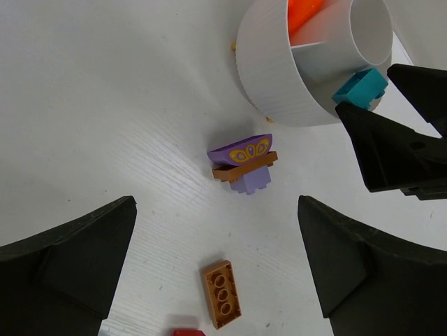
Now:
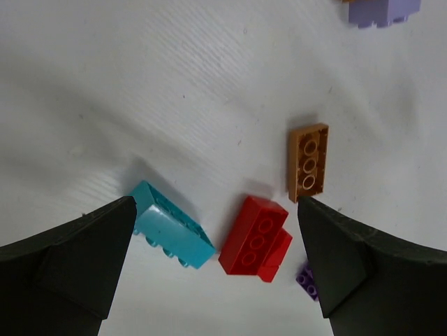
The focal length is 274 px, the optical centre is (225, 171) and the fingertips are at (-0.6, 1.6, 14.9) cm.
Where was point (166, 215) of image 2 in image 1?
out of view
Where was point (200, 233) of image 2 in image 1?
out of view
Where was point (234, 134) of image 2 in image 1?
[155, 282]
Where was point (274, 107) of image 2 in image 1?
[185, 255]
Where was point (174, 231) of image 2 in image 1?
out of view
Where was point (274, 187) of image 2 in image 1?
[199, 317]
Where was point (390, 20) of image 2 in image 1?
[255, 189]
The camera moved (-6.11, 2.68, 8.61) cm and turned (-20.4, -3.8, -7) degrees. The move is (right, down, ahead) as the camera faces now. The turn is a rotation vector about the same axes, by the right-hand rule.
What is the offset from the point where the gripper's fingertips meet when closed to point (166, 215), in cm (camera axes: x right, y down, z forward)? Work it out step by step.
Match in image 1: out of view, so can't triangulate
Estimated depth ≈ 16.3 cm
Right of the camera = (x − centre x) × depth / focal length = (166 − 225) × 16.3 / 274 = -3.5 cm
Down from the camera = (y − centre y) × depth / focal length = (215 − 171) × 16.3 / 274 = 2.6 cm
From the fingertips = (right, down, depth) − fingertips = (-3.5, 2.6, 16.3) − (-0.6, 1.6, 14.9) = (-2.9, 1.0, 1.4) cm
Would closing now pinch that exact spot? maybe
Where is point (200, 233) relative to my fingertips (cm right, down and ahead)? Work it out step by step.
Match in image 1: out of view, so can't triangulate
Estimated depth ≈ 19.2 cm
Right of the camera = (x − centre x) × depth / focal length = (200 − 225) × 19.2 / 274 = -1.8 cm
Down from the camera = (y − centre y) × depth / focal length = (233 − 171) × 19.2 / 274 = 4.3 cm
From the fingertips = (right, down, depth) − fingertips = (-1.8, 4.3, 19.2) − (-0.6, 1.6, 14.9) = (-1.2, 2.7, 4.3) cm
Would closing now pinch that exact spot? no
